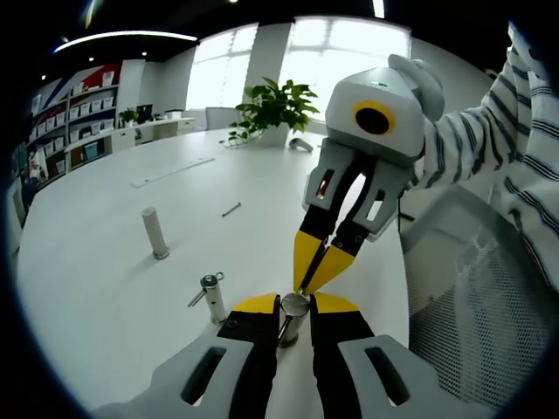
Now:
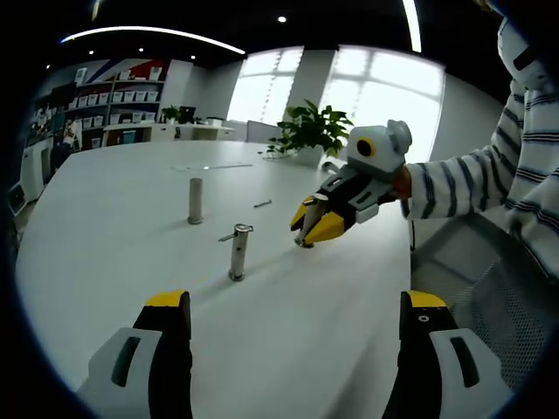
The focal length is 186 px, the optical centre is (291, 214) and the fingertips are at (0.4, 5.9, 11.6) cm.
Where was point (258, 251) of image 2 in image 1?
[236, 280]
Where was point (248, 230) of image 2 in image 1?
[217, 279]
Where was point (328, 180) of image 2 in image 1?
[315, 178]
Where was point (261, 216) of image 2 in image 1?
[232, 226]
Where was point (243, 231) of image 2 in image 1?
[212, 287]
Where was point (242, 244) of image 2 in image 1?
[215, 298]
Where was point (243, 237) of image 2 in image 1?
[214, 292]
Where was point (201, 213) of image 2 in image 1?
[164, 243]
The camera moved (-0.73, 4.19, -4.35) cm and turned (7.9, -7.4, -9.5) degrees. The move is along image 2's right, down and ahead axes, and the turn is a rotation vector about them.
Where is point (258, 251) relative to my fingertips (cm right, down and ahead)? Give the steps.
Same point in image 1: (236, 280)
Lens distortion: small
Corrected for the turn = (236, 280) rotated by (-7.9, 7.4, 9.5) degrees = (247, 299)
Disparity in y = 299 - 251 = 48 px
Pixels from centre = 299 - 214 = 85 px
Depth = (focal length · move down - pixels from centre · move ahead) / disparity = (186 · 4.19 - 85 · (-4.35)) / 48 = (779.34 - (-369.75)) / 48 = 1149.09 / 48 = 23.9 cm
Right of the camera ≈ -4.5 cm
Down from the camera ≈ 5.0 cm
Offset = (right, down, depth) - fingertips = (-4.5, 5.0, 23.9) - (0.4, 5.9, 11.6) = (-4.9, -0.9, 12.3) cm
Would the fingertips close on that exact spot? no
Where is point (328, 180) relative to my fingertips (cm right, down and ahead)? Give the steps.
Same point in image 1: (315, 178)
Lens distortion: small
Corrected for the turn = (315, 178) rotated by (-7.9, 7.4, 9.5) degrees = (343, 210)
Disparity in y = 210 - 180 = 30 px
Pixels from centre = 210 - 214 = -4 px
Depth = (focal length · move down - pixels from centre · move ahead) / disparity = (186 · 4.19 - (-4) · (-4.35)) / 30 = (779.34 - 17.4) / 30 = 761.94 / 30 = 25.4 cm
Right of the camera ≈ 5.2 cm
Down from the camera ≈ -4.8 cm
Offset = (right, down, depth) - fingertips = (5.2, -4.8, 25.4) - (0.4, 5.9, 11.6) = (4.8, -10.7, 13.8) cm
Would the fingertips close on that exact spot? no
